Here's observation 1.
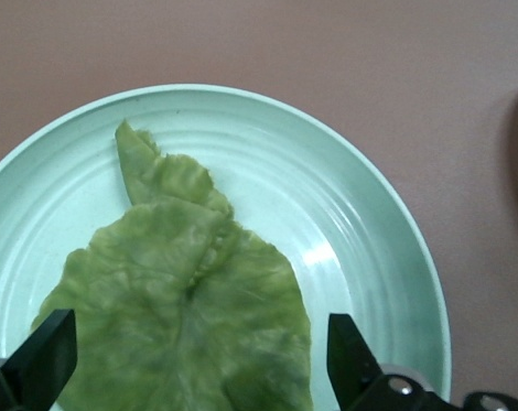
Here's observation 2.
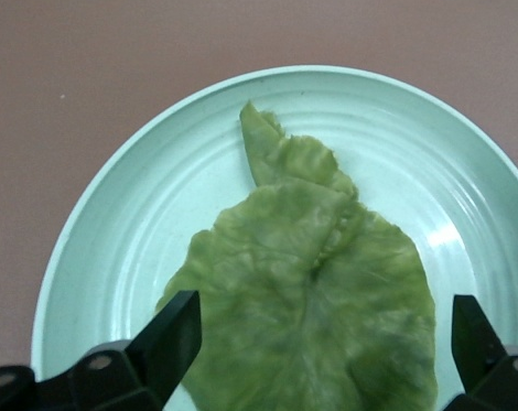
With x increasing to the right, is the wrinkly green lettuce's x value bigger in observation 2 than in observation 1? yes
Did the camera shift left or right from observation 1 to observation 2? left
